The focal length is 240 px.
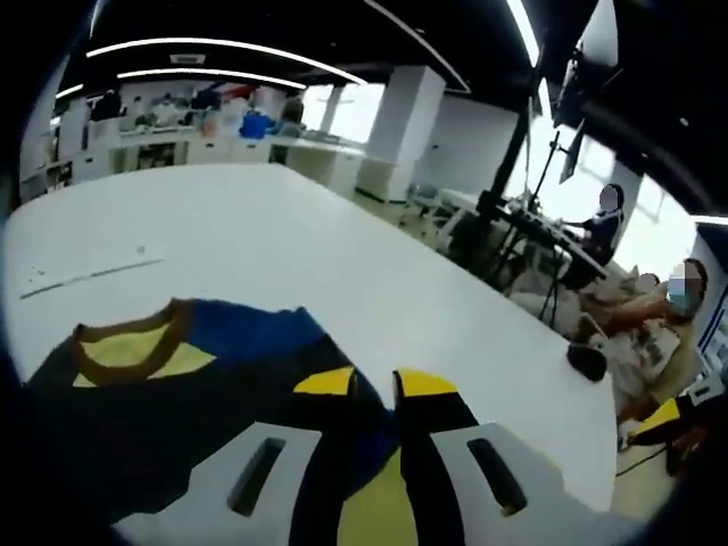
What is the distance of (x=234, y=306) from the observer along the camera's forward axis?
0.626 ft

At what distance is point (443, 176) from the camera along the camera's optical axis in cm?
407.0

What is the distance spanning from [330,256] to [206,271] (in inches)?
6.51

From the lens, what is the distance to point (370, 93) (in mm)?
4007

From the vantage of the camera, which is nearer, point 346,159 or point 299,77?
point 346,159

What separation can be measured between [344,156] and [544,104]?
308.9cm

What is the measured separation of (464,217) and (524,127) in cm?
140.4

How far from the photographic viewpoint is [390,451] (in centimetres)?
12.3

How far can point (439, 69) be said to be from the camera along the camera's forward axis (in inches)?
112.99

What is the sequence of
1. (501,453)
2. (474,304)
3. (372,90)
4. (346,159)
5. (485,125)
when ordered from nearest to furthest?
(501,453) → (474,304) → (346,159) → (485,125) → (372,90)

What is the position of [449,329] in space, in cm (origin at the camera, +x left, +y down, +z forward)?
(-8.7, 6.9, 26.1)

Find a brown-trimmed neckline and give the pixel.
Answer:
(127, 346)

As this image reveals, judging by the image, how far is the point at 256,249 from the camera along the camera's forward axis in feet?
0.94

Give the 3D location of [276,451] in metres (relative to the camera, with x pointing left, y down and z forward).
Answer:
(0.028, 0.053, 0.051)

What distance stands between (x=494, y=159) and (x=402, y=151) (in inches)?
64.15

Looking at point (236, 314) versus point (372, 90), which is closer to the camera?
point (236, 314)

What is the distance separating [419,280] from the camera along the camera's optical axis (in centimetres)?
34.2

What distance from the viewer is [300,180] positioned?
2.217 feet
